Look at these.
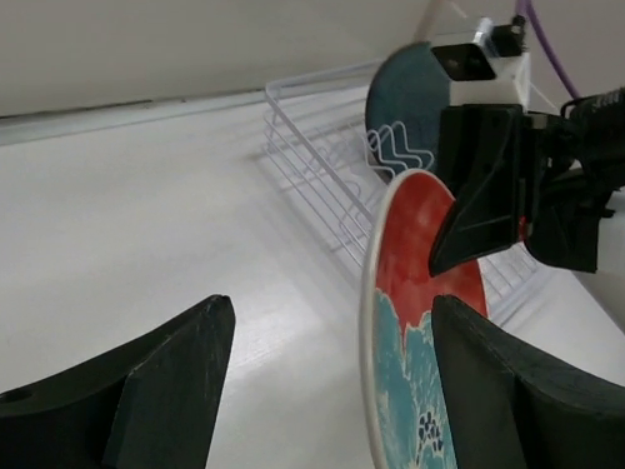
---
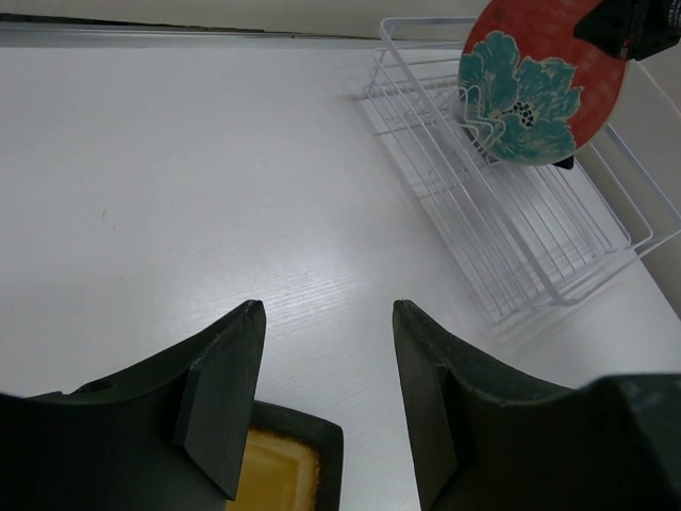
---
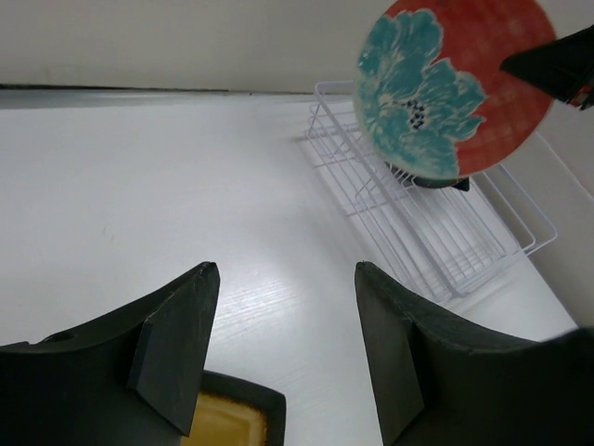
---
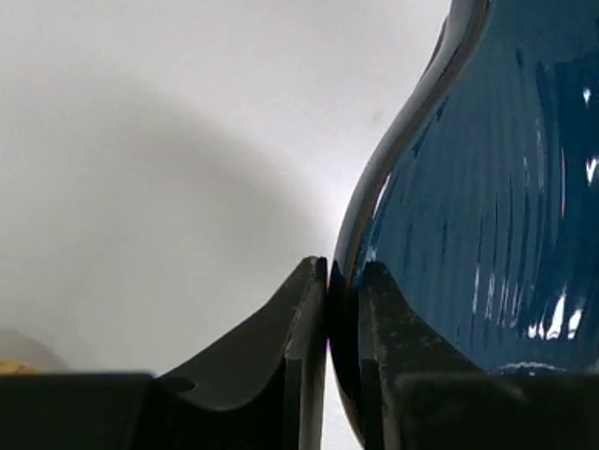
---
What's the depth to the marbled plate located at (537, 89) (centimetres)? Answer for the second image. 51.1 cm
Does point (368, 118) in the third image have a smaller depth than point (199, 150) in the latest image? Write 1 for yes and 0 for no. 0
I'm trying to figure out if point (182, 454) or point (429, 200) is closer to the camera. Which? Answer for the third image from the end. Point (182, 454)
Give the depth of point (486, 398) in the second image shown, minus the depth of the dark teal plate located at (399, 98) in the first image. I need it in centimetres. -63.3 cm
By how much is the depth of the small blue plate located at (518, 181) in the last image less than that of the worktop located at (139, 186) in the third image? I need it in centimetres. 33.8 cm
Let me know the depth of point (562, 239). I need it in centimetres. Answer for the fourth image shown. 18.4 cm
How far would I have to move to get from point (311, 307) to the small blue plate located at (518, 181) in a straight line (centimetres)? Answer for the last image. 9.3 cm
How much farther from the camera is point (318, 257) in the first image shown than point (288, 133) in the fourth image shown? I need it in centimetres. 27.9 cm
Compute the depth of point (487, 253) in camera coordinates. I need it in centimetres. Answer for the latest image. 17.0 cm
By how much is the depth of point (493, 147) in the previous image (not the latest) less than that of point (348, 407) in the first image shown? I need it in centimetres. 11.6 cm
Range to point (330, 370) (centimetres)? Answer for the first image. 54.6 cm
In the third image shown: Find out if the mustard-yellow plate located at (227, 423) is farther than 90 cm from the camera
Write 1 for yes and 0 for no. 0
